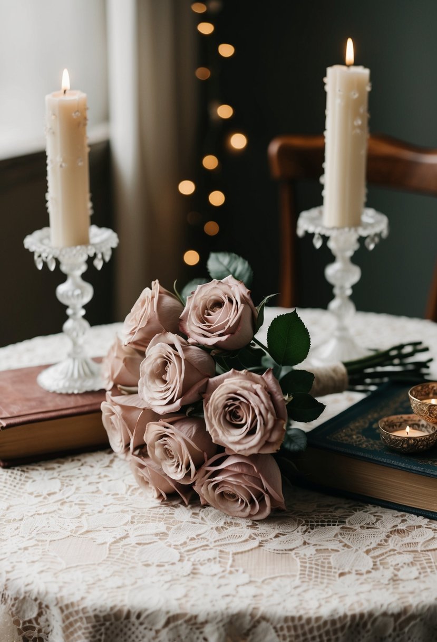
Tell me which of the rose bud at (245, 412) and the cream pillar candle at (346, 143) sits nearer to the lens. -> The rose bud.
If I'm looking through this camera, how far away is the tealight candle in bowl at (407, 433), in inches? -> Approximately 42.0 in.
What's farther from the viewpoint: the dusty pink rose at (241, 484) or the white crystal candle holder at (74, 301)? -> The white crystal candle holder.
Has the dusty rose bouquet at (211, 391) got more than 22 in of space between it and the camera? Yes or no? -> Yes.
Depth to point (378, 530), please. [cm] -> Approximately 99.1 cm.
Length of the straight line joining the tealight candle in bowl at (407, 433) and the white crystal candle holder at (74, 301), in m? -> Approximately 0.366 m.
